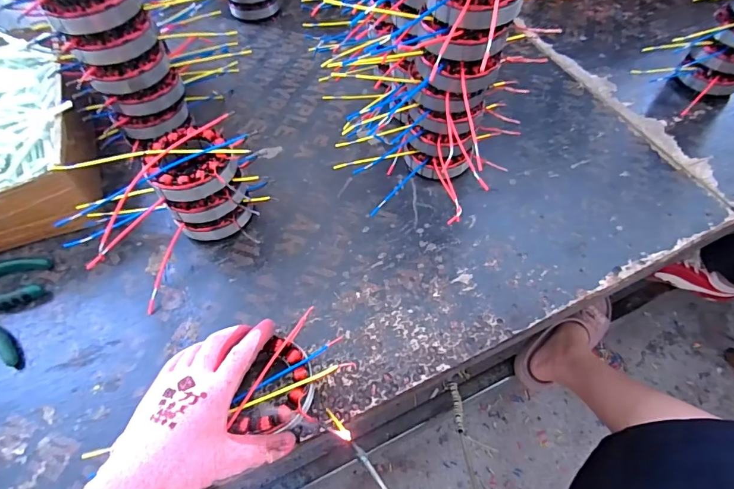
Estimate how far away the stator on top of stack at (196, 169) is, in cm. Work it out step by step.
Endpoints: (161, 196), (224, 139)
Real size ≈ 8.8 cm
Size in the image = √((224 − 161)² + (196 − 139)²) = 85 px
Focal length ≈ 410 px
Distance = focal length × real size ÷ size in the image = 410 × 8.8 ÷ 85 = 42.4 cm
